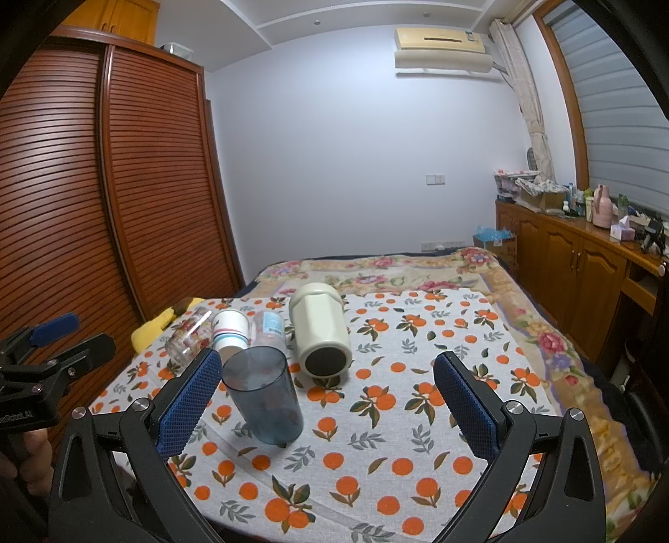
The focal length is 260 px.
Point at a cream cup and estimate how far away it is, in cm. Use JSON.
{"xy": [320, 330], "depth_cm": 32.3}
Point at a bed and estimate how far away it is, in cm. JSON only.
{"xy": [418, 417], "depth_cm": 24.7}
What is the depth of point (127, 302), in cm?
76.9
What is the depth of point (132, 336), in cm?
61.7
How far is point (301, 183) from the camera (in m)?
2.226
